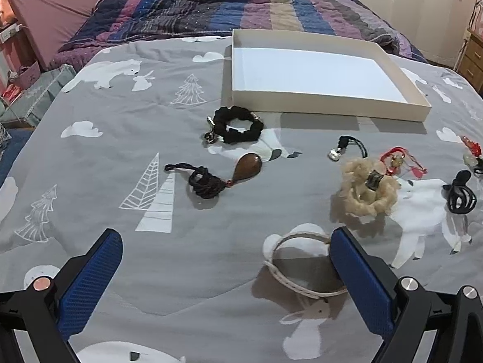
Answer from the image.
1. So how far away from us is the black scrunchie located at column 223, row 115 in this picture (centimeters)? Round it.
32
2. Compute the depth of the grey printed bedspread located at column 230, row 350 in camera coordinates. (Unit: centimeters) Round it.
16
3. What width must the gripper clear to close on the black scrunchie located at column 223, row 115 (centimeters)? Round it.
6
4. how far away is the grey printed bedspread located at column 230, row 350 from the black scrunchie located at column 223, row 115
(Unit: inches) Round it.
10
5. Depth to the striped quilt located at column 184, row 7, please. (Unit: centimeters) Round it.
144
